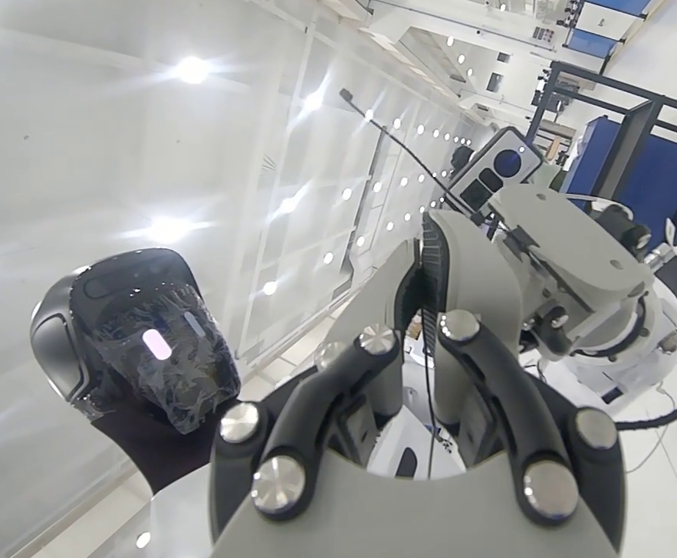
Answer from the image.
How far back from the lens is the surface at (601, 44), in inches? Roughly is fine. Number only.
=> 177
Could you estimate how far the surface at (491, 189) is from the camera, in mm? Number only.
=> 230
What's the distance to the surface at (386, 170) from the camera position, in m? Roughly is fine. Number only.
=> 6.60
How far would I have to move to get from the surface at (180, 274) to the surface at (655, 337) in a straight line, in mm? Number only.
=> 522
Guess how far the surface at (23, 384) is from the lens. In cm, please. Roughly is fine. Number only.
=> 376
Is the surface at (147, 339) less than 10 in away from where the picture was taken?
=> no
